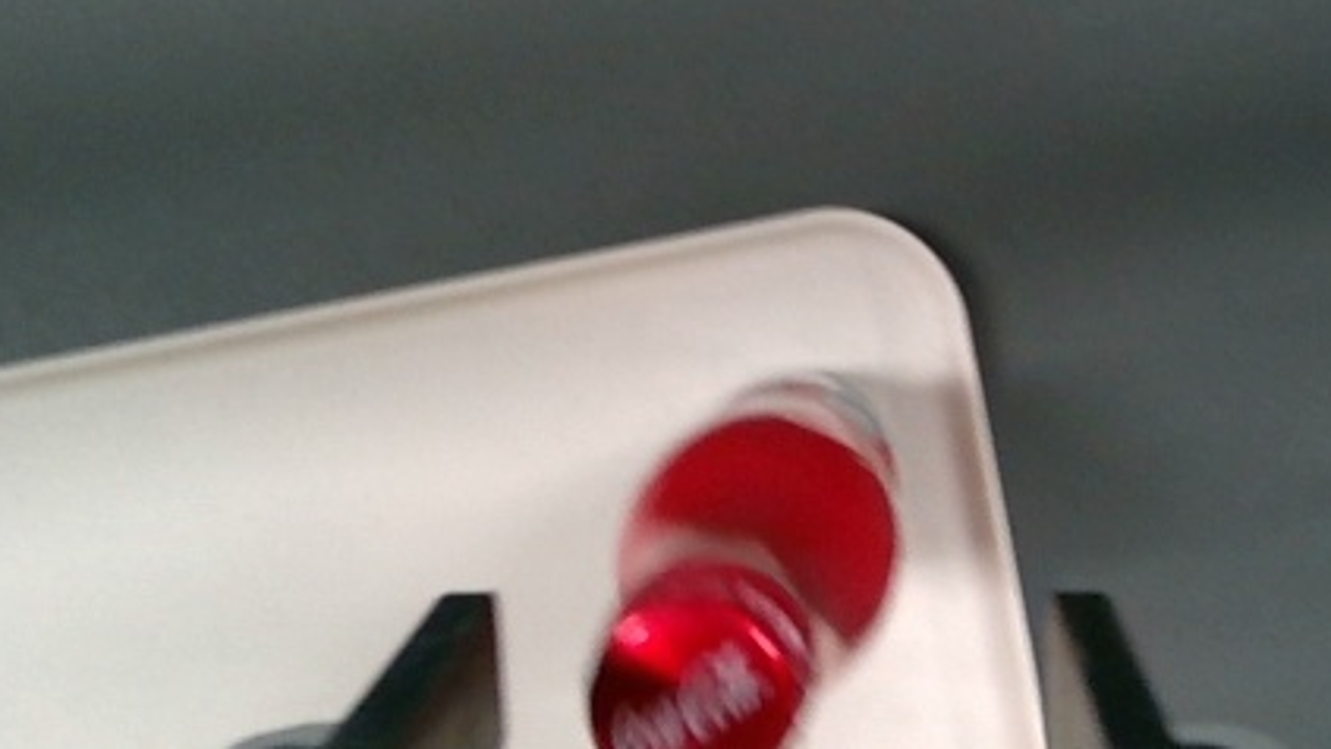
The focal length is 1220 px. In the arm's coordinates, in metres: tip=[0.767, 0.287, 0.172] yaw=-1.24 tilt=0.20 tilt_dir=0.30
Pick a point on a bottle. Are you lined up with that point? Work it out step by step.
Bottle: pixel (763, 725)
Going straight down, the gripper lands at: (776, 569)
Error right in the image: about -0.002 m
Error up in the image: about -0.021 m
Image right, in the arm's axes = (cos(yaw), sin(yaw)) = (cos(-1.24), sin(-1.24)) = (0.325, -0.946)
Image up, in the arm's axes = (-sin(yaw), cos(yaw)) = (0.946, 0.325)
Move = error right * image right + error up * image up = -0.002 * (0.325, -0.946) + (-0.021) * (0.946, 0.325) = (-0.021, -0.005) m
Goal = tip + move = (0.767, 0.287) + (-0.021, -0.005) = (0.746, 0.282) m
Distance to move = sqrt((-0.021)^2 + (-0.005)^2) = 0.022 m
Lined up (within 0.02 m)? 0.022 >= 0.02, so no
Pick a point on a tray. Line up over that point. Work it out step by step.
Tray: pixel (130, 505)
Going straight down, the gripper lands at: (776, 569)
Error right in the image: about -0.180 m
Error up in the image: about -0.008 m (as if seen from straight overhead; perspective puts the point's pixel above the landing spot)
Image right, in the arm's axes = (cos(yaw), sin(yaw)) = (cos(-1.24), sin(-1.24)) = (0.325, -0.946)
Image up, in the arm's axes = (-sin(yaw), cos(yaw)) = (0.946, 0.325)
Move = error right * image right + error up * image up = -0.180 * (0.325, -0.946) + (-0.008) * (0.946, 0.325) = (-0.066, 0.168) m
Goal = tip + move = (0.767, 0.287) + (-0.066, 0.168) = (0.701, 0.455) m
Distance to move = sqrt((-0.066)^2 + 0.168^2) = 0.180 m
Lined up to begin with (within 0.02 m)? 0.180 >= 0.02, so no
